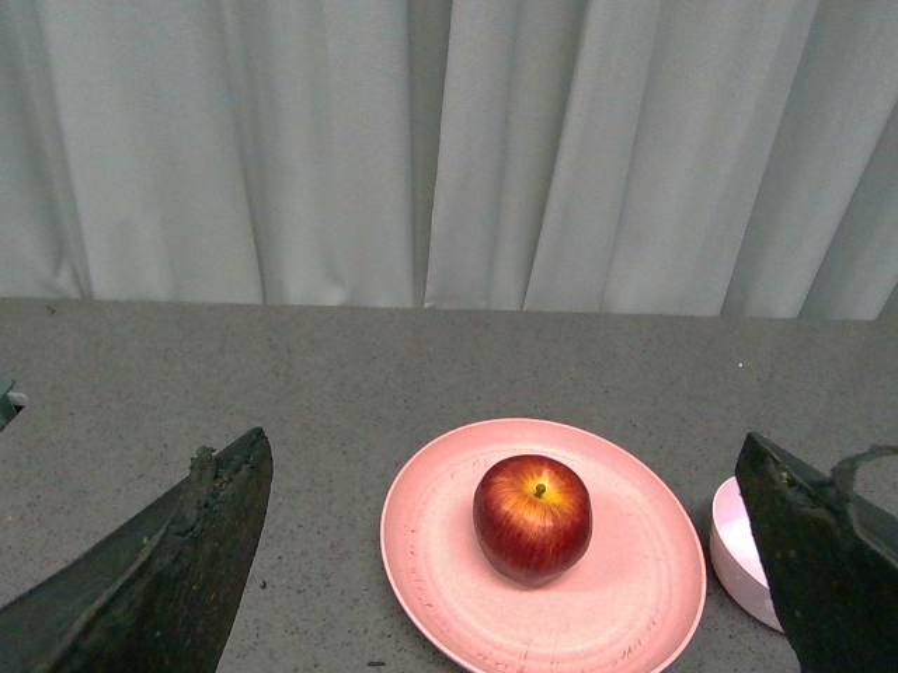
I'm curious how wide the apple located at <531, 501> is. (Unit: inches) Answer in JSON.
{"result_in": 3.0}
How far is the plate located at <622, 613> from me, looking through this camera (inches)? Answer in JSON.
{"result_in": 14.5}
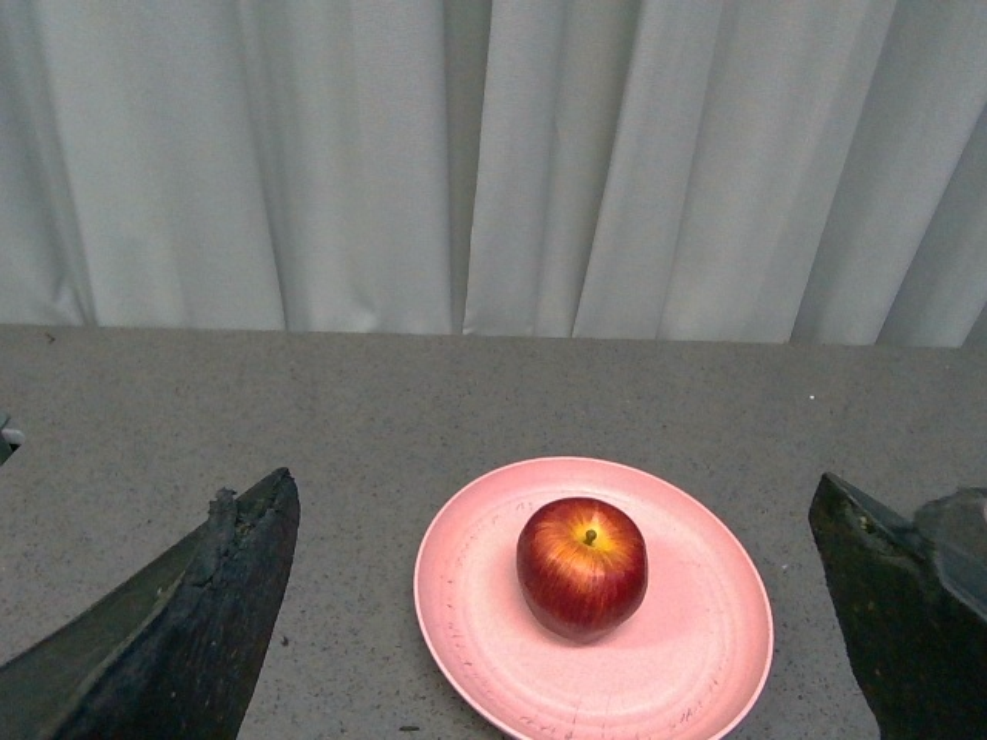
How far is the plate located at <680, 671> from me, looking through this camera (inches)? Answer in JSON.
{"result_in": 14.4}
